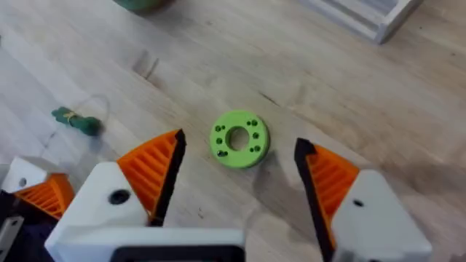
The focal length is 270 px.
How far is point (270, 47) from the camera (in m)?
0.424
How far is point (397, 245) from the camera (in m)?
0.131
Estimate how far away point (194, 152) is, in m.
0.433
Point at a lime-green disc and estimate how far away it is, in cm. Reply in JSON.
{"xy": [242, 159], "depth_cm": 38.8}
